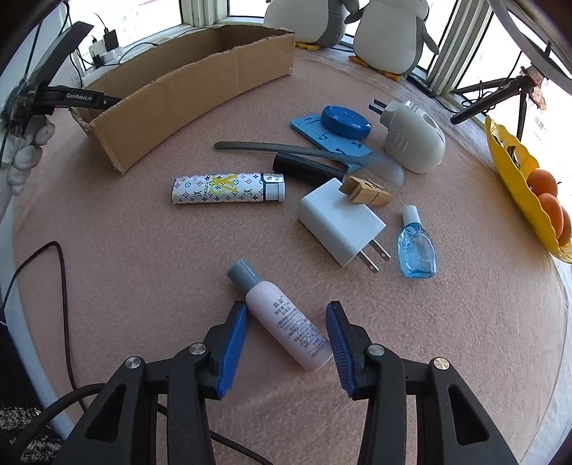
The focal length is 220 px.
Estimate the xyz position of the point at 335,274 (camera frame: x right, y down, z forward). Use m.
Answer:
(0.031, 0.026, 0.136)

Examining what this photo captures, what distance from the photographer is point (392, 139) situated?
17.4 centimetres

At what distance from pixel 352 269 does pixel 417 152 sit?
0.403 ft

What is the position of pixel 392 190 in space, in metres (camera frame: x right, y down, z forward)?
(0.090, -0.037, 0.173)

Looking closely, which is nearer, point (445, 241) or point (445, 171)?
point (445, 241)

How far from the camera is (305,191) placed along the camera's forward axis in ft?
0.534

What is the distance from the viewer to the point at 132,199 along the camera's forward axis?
0.151 metres

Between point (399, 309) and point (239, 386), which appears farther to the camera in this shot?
point (399, 309)

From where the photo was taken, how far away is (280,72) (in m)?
0.235

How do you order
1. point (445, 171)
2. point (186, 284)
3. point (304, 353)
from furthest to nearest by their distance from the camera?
point (445, 171), point (186, 284), point (304, 353)

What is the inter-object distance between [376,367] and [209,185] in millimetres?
144

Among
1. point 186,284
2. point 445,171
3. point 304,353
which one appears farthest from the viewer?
point 445,171

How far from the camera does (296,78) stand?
0.250 metres

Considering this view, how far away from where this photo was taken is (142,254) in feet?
0.433

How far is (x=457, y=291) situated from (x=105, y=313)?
0.264 meters

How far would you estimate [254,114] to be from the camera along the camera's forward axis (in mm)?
203

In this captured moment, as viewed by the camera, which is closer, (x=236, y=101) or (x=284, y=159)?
(x=284, y=159)

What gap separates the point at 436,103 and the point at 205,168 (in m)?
0.402

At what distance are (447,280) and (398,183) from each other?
86 millimetres

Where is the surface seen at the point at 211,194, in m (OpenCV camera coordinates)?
(-0.051, -0.026, 0.146)

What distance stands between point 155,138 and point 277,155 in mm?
118

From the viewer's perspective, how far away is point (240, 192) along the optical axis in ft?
0.484

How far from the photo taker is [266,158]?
0.175 m
